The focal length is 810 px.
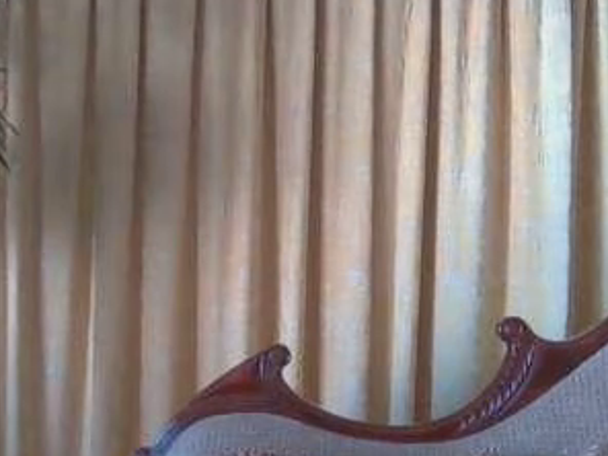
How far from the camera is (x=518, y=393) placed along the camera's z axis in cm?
192.1

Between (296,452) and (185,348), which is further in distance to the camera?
(185,348)

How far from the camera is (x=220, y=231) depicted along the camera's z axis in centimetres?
248.8

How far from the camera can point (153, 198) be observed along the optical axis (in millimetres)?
2501

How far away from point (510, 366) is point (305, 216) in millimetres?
821

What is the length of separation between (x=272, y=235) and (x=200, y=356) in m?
0.44

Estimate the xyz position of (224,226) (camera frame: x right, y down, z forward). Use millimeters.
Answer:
(-244, -1, 2484)

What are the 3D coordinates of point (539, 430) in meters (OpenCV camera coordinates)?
(0.540, 0.467, 1.862)

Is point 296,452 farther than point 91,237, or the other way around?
point 91,237

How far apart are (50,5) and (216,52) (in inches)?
21.15

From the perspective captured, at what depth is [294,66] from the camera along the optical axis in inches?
98.88

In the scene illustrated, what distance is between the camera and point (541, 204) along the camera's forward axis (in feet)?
8.02

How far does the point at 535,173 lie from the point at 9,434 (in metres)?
1.77

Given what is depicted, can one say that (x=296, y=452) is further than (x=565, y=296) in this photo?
No

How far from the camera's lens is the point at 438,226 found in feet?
8.14

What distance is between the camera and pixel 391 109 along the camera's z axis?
2513 mm

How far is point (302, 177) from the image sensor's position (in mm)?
2488

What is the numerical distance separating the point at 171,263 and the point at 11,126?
65.8 centimetres

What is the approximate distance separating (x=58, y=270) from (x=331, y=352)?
886 millimetres

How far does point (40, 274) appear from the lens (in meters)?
2.48

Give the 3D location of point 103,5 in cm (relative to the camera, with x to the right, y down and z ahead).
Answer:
(-61.7, -67.9, 253.1)
